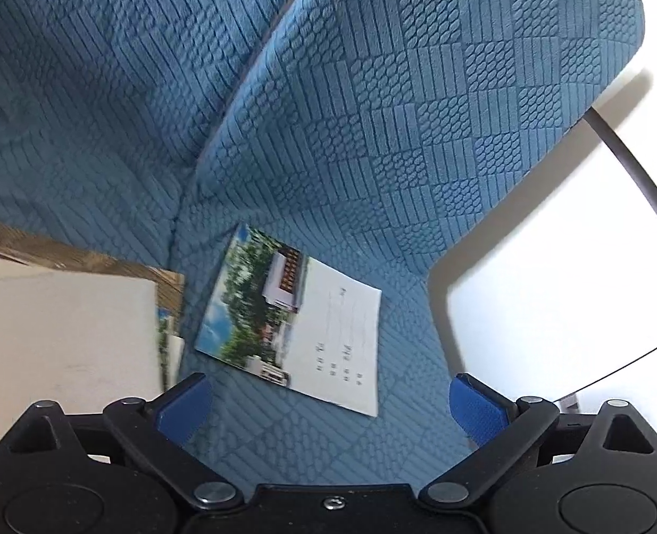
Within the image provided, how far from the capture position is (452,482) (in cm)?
6.1

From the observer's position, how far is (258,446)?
0.31 metres

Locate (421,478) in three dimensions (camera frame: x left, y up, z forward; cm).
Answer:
(-10.0, -22.7, 37.6)

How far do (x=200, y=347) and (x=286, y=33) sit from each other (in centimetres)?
29.6

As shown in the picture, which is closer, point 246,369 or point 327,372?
point 246,369

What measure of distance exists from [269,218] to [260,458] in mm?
284

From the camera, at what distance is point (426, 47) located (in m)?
0.35

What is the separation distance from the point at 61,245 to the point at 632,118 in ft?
2.39

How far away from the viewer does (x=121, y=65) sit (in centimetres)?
35.3

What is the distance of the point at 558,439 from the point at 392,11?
1.227 ft

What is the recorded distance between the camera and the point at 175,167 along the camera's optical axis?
432 mm

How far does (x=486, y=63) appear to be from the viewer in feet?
1.20

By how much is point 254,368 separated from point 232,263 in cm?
11.8

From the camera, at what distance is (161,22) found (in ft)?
1.06

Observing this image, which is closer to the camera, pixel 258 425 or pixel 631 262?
pixel 258 425

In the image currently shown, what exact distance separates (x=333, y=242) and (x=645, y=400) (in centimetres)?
46.0

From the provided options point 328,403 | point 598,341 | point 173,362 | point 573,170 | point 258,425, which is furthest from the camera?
point 573,170

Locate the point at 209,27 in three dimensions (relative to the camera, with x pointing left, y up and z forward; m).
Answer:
(0.120, 0.241, 0.334)

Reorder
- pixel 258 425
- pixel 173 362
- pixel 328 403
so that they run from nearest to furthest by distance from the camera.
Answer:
pixel 173 362 → pixel 258 425 → pixel 328 403

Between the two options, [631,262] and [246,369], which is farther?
[631,262]

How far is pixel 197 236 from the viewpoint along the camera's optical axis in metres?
0.41

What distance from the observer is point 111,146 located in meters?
0.40

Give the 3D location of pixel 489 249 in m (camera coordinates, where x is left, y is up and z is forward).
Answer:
(-0.269, 0.031, 0.628)
